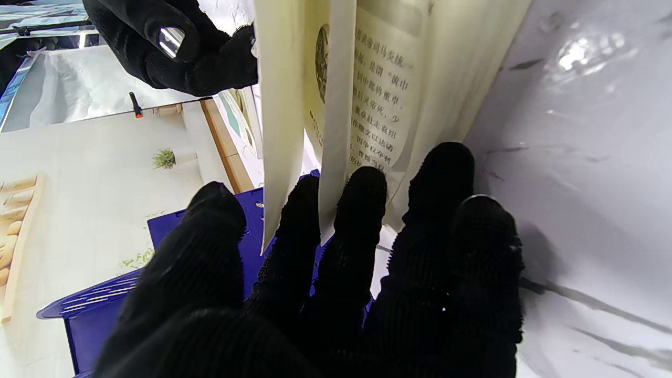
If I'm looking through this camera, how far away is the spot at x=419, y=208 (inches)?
about 3.6 inches
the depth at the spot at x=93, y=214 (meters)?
about 0.730 meters
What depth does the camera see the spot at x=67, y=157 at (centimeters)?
about 86.9 centimeters
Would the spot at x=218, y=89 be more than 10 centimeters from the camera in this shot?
yes
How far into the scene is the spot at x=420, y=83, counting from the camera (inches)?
about 3.6 inches
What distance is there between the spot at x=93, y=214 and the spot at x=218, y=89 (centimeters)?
about 75.9 centimeters
